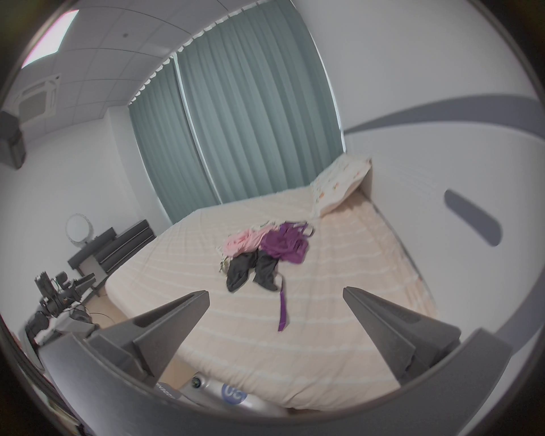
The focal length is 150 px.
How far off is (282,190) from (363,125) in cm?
130.5

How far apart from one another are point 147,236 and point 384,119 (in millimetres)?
3430

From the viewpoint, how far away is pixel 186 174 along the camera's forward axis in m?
2.128

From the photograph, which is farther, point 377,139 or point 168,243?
point 168,243

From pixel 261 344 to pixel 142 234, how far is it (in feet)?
10.007

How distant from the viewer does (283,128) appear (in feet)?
4.897

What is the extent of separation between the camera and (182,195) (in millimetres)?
2379

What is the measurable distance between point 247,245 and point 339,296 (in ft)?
1.311

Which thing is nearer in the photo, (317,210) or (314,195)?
(317,210)

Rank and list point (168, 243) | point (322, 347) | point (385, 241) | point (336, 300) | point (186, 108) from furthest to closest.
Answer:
point (186, 108)
point (168, 243)
point (385, 241)
point (336, 300)
point (322, 347)

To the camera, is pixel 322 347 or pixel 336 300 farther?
pixel 336 300

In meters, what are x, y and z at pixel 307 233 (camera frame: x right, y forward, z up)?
(0.171, 0.700, -0.072)

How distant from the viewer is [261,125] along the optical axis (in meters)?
1.528

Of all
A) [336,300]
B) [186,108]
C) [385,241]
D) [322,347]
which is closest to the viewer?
[322,347]

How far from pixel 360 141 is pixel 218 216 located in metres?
1.301

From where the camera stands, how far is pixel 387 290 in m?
0.321

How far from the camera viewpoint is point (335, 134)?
1.385 metres

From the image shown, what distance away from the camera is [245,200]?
1.625m

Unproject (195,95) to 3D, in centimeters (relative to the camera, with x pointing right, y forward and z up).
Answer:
(-103.9, 148.4, 166.7)

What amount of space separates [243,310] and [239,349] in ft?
0.417

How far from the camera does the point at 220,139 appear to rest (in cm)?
172.7

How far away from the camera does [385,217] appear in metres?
0.551

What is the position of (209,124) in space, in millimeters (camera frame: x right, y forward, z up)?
(-836, 1659, 1241)
